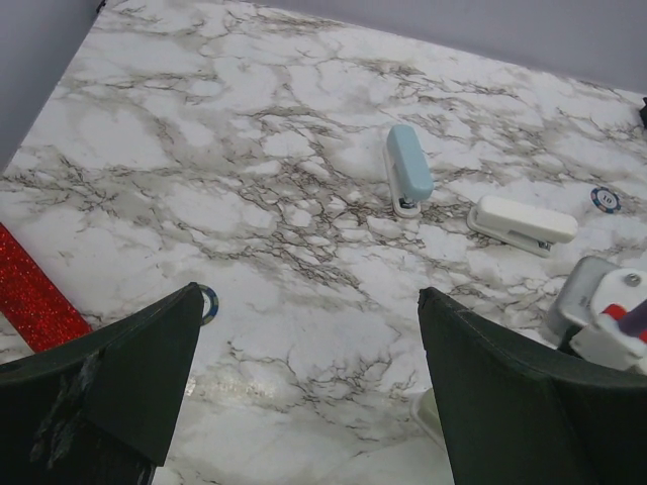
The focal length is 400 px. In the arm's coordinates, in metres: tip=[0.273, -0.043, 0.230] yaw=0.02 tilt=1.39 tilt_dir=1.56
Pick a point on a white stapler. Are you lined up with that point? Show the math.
White stapler: pixel (529, 227)
Going straight down, the gripper lands at: (274, 391)
Gap right in the picture ~ 0.253 m
Gap up in the picture ~ 0.162 m
Picture right, in the arm's axes = (cos(yaw), sin(yaw)) = (cos(0.02), sin(0.02)) = (1.000, 0.020)
Picture up, in the arm's axes = (-sin(yaw), cos(yaw)) = (-0.020, 1.000)
Move = gap right * picture right + gap up * picture up = 0.253 * (1.000, 0.020) + 0.162 * (-0.020, 1.000) = (0.250, 0.167) m
Target = tip + move = (0.273, -0.043) + (0.250, 0.167) = (0.523, 0.124) m
Length of the move = sqrt(0.250**2 + 0.167**2) = 0.301 m
Lined up (within 0.02 m)? 0.301 >= 0.02, so no
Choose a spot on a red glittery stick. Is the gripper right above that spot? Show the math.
Red glittery stick: pixel (34, 307)
Going straight down, the gripper lands at: (274, 391)
Gap right in the picture ~ -0.189 m
Gap up in the picture ~ 0.050 m
Picture right, in the arm's axes = (cos(yaw), sin(yaw)) = (cos(0.02), sin(0.02)) = (1.000, 0.020)
Picture up, in the arm's axes = (-sin(yaw), cos(yaw)) = (-0.020, 1.000)
Move = gap right * picture right + gap up * picture up = -0.189 * (1.000, 0.020) + 0.050 * (-0.020, 1.000) = (-0.190, 0.046) m
Target = tip + move = (0.273, -0.043) + (-0.190, 0.046) = (0.083, 0.003) m
Length of the move = sqrt((-0.190)**2 + 0.046**2) = 0.195 m
Lined up (within 0.02 m)? 0.195 >= 0.02, so no
